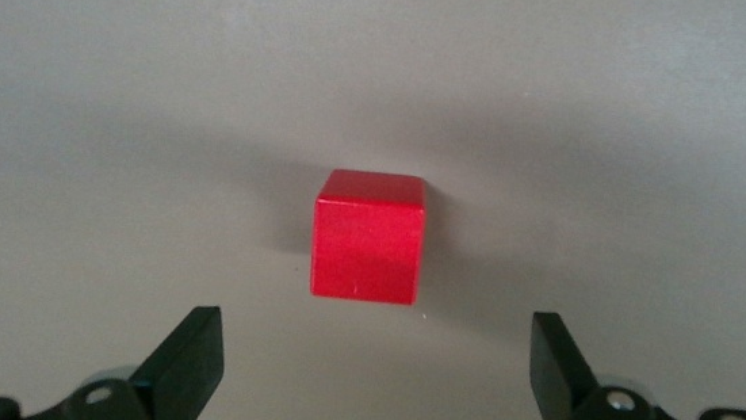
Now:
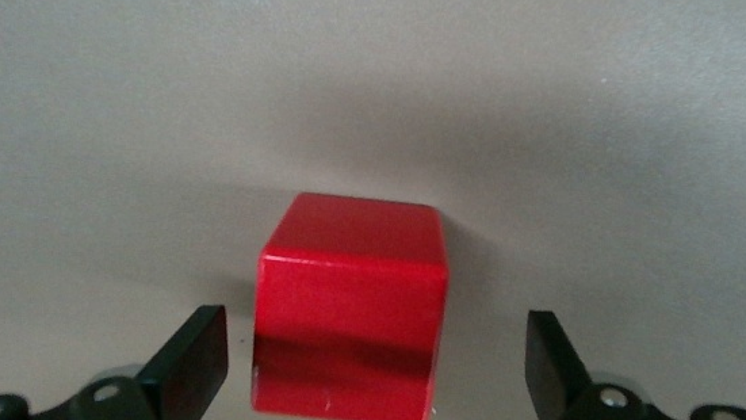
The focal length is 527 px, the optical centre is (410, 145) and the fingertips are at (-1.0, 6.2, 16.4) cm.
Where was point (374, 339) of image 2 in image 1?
[382, 249]
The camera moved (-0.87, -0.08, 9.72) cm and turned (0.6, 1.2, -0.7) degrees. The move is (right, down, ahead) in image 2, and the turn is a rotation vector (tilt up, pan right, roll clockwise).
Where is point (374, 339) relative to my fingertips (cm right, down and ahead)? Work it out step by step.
In image 1: (382, 249)
Lens distortion: small
Corrected for the turn = (382, 249) rotated by (-0.6, -1.2, 0.7) degrees = (370, 254)
Shift in y = 254 - 339 = -85 px
Pixels from centre = 254 - 145 = 109 px
Depth = (focal length * move down - pixels from centre * move ahead) / shift = (527 * (-0.08) - 109 * 9.72) / (-85) = (-42.16 - 1059.48) / (-85) = -1101.64 / (-85) = 13.0 cm
Right of the camera = (x - centre x) * depth / focal length = (374 - 410) * 13.0 / 527 = -0.9 cm
Down from the camera = (y - centre y) * depth / focal length = (339 - 145) * 13.0 / 527 = 4.8 cm
Offset = (right, down, depth) - fingertips = (-0.9, 4.8, 13.0) - (-1.0, 6.2, 16.4) = (0.1, -1.4, -3.4) cm
Would the fingertips close on that exact spot? maybe
